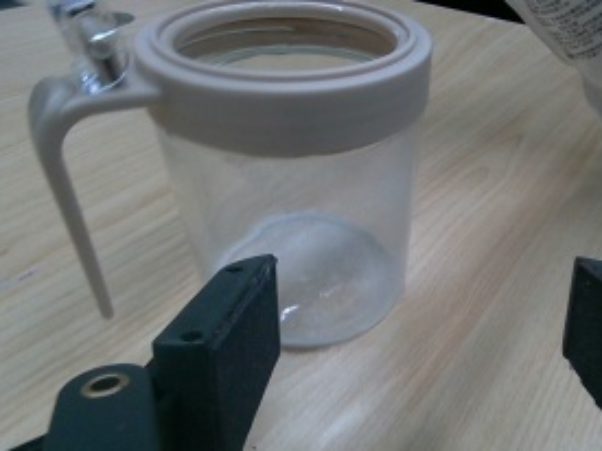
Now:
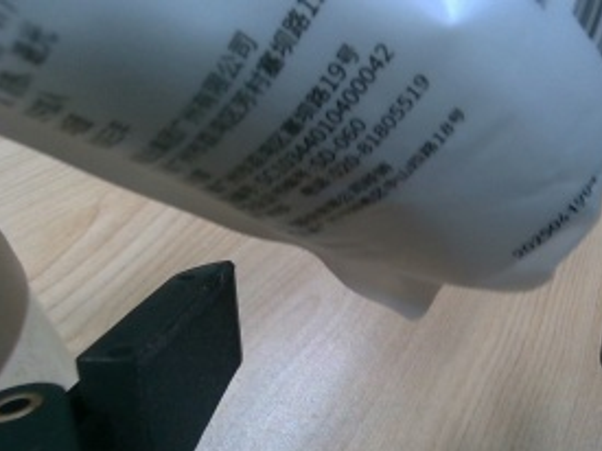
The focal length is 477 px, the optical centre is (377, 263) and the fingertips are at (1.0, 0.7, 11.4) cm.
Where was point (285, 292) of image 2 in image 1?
[465, 161]
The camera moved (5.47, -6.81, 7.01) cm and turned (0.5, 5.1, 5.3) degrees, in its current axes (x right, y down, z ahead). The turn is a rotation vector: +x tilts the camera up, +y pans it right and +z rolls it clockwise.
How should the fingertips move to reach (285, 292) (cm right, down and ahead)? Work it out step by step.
Match in image 1: (465, 161)
Lens distortion: small
With the camera's turn undone = (465, 161) rotated by (-0.5, -5.1, -5.3) degrees = (412, 161)
Disparity in y = 161 − 292 = -131 px
Pixels from centre = 161 − 263 = -102 px
Depth = (focal length × move down − pixels from centre × move ahead) ÷ disparity = (477 × (-6.81) − (-102) × 7.01) ÷ (-131) = (-3248.37 − (-715.02)) ÷ (-131) = -2533.35 ÷ (-131) = 19.3 cm
Right of the camera = (x − centre x) × depth ÷ focal length = (285 − 377) × 19.3 ÷ 477 = -3.7 cm
Down from the camera = (y − centre y) × depth ÷ focal length = (292 − 263) × 19.3 ÷ 477 = 1.2 cm
Offset = (right, down, depth) − fingertips = (-3.7, 1.2, 19.3) − (1.0, 0.7, 11.4) = (-4.7, 0.5, 7.9) cm
Between the fingers? no
